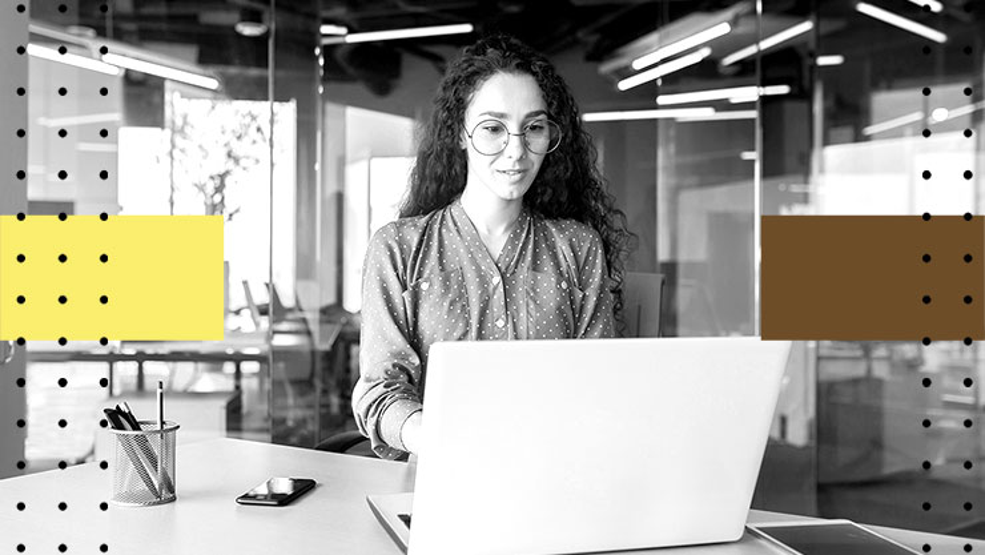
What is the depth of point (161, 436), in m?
1.418
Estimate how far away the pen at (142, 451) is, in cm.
141.0
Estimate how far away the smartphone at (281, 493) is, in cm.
147.3
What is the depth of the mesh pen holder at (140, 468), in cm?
140.2
